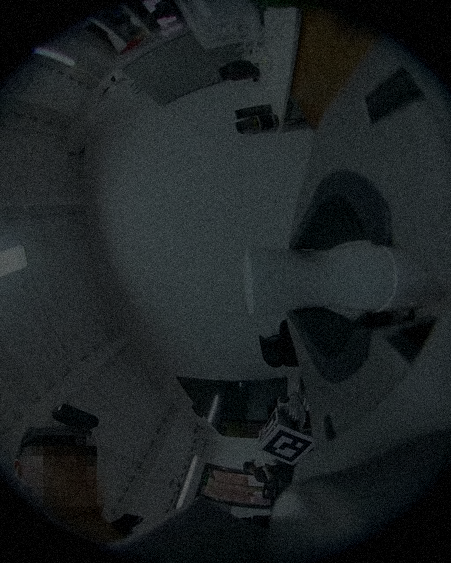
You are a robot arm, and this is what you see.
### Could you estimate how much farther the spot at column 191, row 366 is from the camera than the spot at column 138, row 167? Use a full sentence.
The depth gap between the spot at column 138, row 167 and the farther spot at column 191, row 366 is 51.9 cm.

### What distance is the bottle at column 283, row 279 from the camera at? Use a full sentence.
The estimated depth of the bottle at column 283, row 279 from the camera is 9.0 cm.

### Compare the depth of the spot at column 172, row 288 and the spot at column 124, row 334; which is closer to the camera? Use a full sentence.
Out of the spot at column 172, row 288 and the spot at column 124, row 334, closest to the camera is the spot at column 172, row 288.

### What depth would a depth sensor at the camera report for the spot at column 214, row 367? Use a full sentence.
The distance from the camera to the spot at column 214, row 367 is 117.8 cm.

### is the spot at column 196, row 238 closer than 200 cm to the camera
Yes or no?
yes

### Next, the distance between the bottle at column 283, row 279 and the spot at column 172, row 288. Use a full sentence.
distance from the bottle at column 283, row 279 to the spot at column 172, row 288 is roughly 99.1 cm

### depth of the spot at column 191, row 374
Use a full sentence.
From the viewpoint of this photo, the spot at column 191, row 374 is 130.8 cm away.

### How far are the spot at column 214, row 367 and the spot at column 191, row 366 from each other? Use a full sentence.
The distance from the spot at column 214, row 367 to the spot at column 191, row 366 is 26.2 cm.

